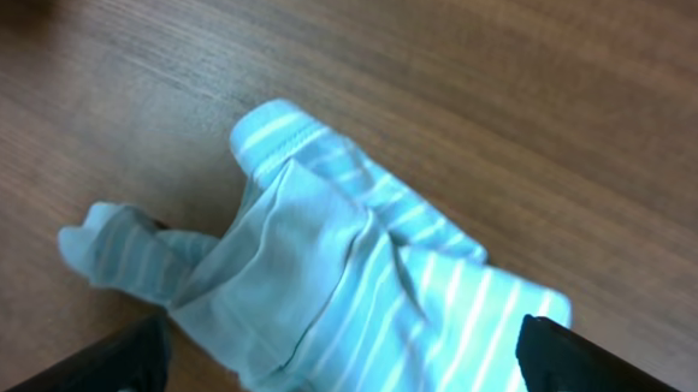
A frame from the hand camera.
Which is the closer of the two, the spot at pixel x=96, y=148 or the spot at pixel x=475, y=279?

the spot at pixel x=475, y=279

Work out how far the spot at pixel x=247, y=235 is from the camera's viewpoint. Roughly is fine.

around 13 centimeters

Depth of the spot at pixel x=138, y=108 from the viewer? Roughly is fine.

around 21 centimeters

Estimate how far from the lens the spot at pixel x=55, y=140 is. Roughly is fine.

around 21 centimeters

